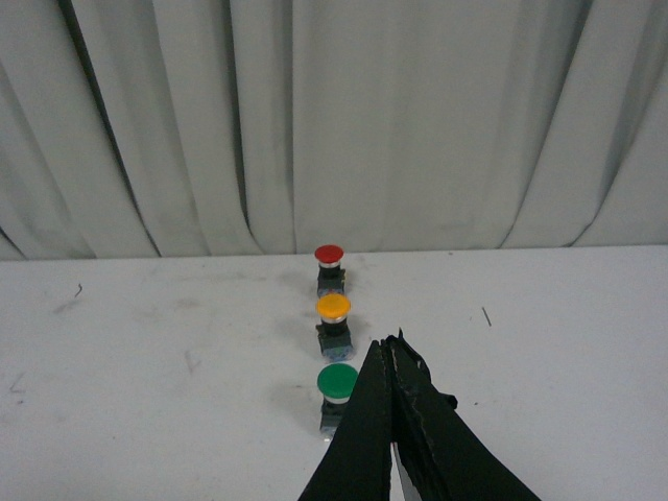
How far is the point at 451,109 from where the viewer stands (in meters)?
0.533

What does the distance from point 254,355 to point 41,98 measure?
426 mm

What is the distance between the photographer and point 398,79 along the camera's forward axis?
1.684 feet

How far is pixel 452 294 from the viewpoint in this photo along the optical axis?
58.8cm

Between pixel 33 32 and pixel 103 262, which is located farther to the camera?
pixel 103 262

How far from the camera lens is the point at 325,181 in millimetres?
596

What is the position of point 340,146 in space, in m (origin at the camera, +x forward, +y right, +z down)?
(0.563, 0.009, -0.148)

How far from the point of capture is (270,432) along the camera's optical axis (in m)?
0.413

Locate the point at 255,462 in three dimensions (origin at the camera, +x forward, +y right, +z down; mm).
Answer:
(386, -74, 194)

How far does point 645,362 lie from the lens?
0.473m

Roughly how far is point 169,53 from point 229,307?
32.9 cm

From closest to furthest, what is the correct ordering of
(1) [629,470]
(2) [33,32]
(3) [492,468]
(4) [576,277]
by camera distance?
(3) [492,468], (1) [629,470], (2) [33,32], (4) [576,277]

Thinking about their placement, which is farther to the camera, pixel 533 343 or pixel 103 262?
pixel 103 262

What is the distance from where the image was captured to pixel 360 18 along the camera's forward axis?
0.473m

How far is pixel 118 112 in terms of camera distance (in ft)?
1.743

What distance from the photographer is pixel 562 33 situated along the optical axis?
1.597 ft

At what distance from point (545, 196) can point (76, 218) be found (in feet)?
2.341

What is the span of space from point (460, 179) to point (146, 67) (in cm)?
43.9

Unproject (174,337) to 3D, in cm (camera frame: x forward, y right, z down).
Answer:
(53.6, -20.6, 10.6)

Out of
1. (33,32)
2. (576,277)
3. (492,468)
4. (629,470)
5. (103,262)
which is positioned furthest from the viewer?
(103,262)

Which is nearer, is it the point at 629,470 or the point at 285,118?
the point at 629,470

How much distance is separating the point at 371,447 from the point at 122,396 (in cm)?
47.9

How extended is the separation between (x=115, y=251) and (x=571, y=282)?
2.361 feet
